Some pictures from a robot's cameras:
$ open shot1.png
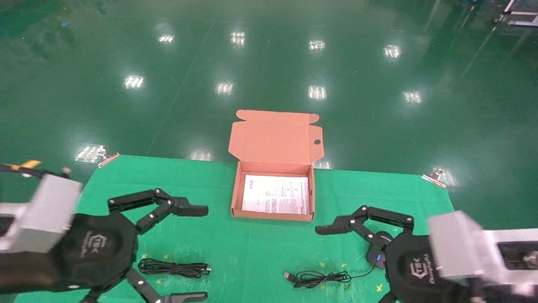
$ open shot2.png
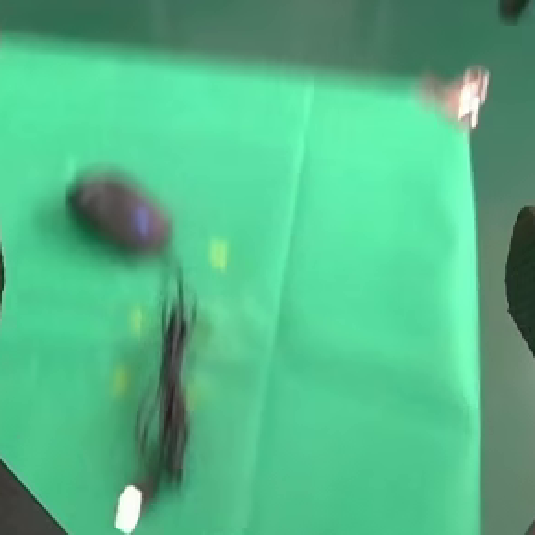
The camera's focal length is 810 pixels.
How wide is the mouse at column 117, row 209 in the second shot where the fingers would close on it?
A gripper closing on the mouse at column 117, row 209 in the second shot needs an opening of about 2.2in.
